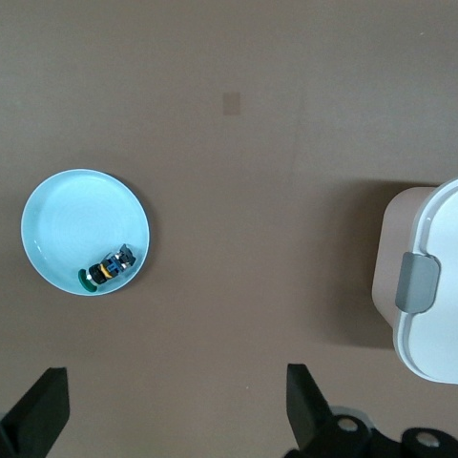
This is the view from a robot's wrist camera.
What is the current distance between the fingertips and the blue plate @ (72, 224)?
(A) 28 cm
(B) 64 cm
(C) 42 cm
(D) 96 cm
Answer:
C
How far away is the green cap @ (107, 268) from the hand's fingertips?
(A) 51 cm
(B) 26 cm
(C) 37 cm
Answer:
C
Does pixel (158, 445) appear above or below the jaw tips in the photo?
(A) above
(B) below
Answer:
B
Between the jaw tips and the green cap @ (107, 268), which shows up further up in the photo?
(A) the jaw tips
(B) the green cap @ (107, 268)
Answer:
B
